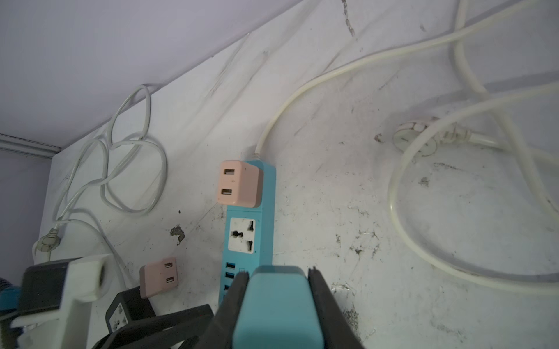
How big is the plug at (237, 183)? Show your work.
Actual size ~ 4.6 cm
Edges: (219, 181), (262, 186)
Apparent size = sqrt((262 - 219)**2 + (186 - 181)**2) = 43 px
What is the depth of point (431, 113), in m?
0.19
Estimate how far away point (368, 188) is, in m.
0.20
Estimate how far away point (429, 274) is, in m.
0.17
